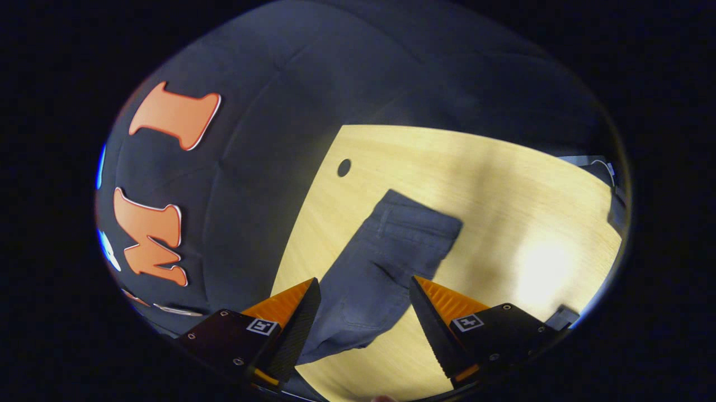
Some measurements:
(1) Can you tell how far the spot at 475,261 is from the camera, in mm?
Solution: 177
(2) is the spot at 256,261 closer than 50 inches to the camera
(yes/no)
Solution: yes
